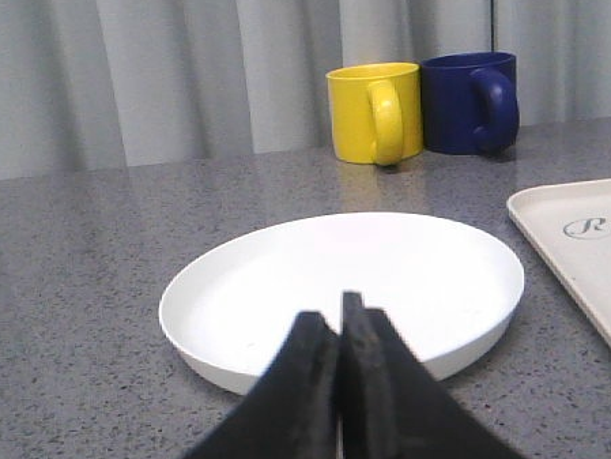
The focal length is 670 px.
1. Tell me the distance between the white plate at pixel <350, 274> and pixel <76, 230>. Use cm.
Around 25.2 centimeters
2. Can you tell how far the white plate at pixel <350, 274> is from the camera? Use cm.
Around 39.8 centimeters
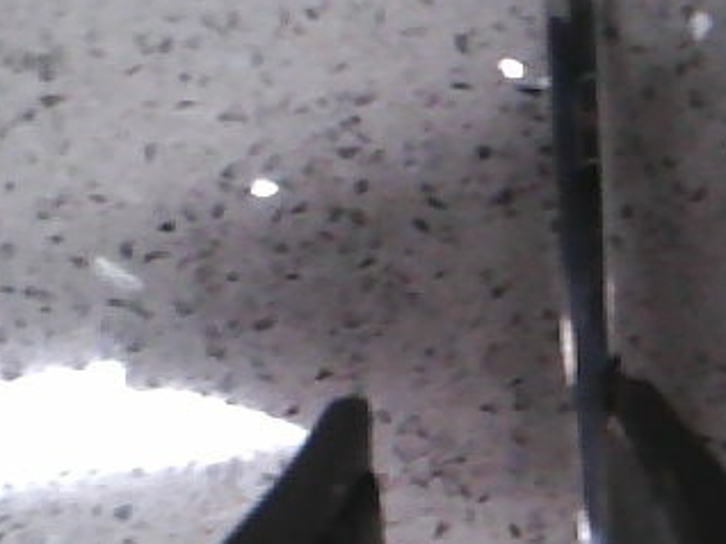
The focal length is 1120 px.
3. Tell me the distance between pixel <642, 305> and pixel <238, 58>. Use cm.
Around 6.5 centimeters
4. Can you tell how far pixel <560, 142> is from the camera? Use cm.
Around 15.0 centimeters
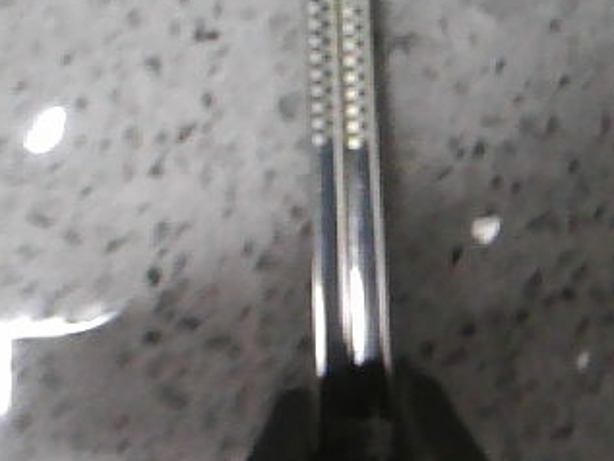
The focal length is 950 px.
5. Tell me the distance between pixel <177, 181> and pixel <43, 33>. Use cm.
Around 2.5 centimeters
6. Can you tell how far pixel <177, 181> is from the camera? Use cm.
Around 12.4 centimeters
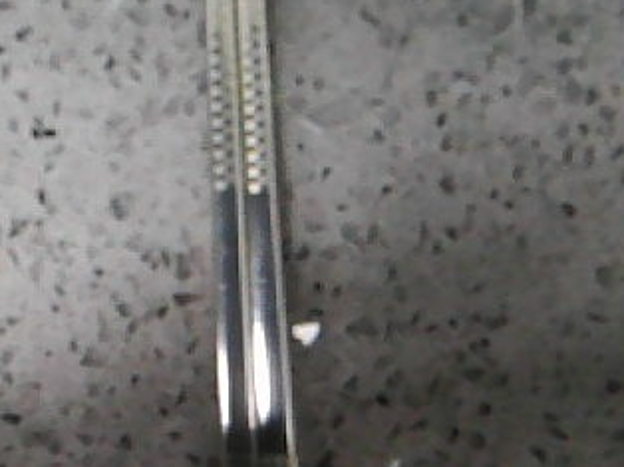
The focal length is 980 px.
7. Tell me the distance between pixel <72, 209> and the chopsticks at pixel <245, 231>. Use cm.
Around 2.3 centimeters
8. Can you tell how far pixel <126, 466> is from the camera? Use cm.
Around 12.9 centimeters
